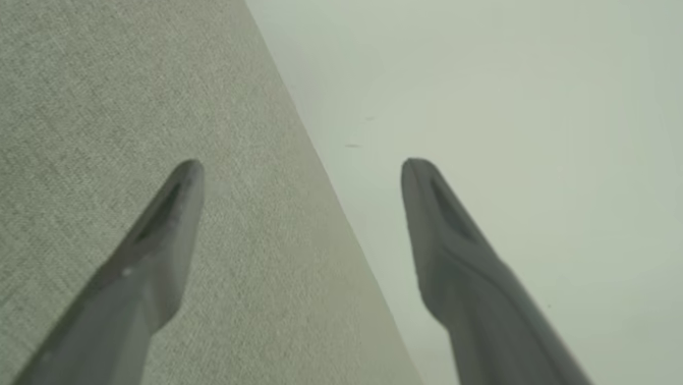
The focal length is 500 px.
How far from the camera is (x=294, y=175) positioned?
15.45 inches

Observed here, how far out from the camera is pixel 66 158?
0.18 meters

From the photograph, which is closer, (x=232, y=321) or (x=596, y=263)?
(x=232, y=321)

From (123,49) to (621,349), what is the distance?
95.5 centimetres

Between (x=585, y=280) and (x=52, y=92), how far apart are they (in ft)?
2.69

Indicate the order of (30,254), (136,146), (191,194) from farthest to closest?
(136,146) > (30,254) > (191,194)

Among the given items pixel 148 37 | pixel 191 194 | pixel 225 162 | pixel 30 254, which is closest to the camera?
pixel 191 194

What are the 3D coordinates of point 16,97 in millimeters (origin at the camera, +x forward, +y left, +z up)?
(163, 115, 34)

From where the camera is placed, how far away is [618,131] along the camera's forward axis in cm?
66.4

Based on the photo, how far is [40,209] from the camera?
165 millimetres

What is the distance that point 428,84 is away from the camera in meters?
0.63

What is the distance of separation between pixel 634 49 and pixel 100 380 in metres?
0.69

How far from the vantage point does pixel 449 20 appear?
585 mm

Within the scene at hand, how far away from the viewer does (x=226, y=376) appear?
9.63 inches

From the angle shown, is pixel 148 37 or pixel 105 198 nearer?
pixel 105 198

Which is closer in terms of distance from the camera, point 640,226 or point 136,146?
point 136,146

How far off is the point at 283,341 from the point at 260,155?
12.1cm

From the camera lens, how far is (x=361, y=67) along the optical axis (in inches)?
24.34

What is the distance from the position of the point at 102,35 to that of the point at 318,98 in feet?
1.46

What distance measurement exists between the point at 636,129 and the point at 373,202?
1.171ft

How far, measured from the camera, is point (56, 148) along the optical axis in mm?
175

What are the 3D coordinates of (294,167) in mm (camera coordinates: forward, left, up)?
(398, 37, 20)

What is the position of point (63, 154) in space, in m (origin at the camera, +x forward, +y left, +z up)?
(0.178, 0.105, 0.014)
